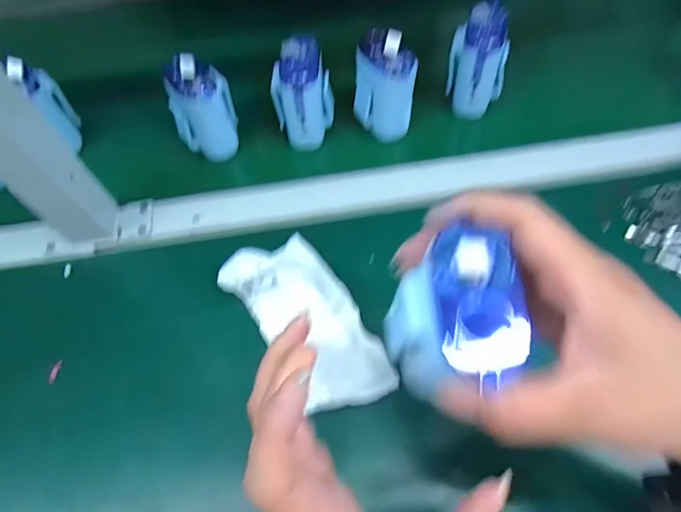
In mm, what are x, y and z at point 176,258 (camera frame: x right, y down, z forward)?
(-159, 2, 418)

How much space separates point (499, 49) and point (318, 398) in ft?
1.167

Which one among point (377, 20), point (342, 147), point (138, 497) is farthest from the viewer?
point (377, 20)

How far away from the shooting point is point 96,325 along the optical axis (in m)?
0.370

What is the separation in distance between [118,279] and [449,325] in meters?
0.333

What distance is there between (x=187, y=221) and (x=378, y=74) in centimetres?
22.6

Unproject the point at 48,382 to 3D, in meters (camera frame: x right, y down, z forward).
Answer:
(-0.226, 0.098, 0.334)

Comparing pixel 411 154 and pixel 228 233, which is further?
pixel 411 154

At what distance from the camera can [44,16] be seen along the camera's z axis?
0.533 metres

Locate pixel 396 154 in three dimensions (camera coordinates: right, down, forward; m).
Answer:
(0.063, -0.115, 0.490)

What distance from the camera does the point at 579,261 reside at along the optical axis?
170 mm

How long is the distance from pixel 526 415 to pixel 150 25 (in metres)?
0.682

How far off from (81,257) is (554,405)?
40.2 cm

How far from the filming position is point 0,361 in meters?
0.349

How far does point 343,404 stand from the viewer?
29.8 cm

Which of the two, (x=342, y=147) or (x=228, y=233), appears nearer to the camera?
(x=228, y=233)

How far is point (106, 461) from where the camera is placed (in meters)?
0.305

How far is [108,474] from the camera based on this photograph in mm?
300

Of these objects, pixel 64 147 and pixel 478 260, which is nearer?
pixel 478 260

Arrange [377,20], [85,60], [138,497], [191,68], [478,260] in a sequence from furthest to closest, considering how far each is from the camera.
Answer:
[377,20] → [85,60] → [191,68] → [138,497] → [478,260]

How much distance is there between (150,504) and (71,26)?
577 mm

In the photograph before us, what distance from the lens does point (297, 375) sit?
0.519 feet

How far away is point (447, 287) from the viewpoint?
7.26 inches
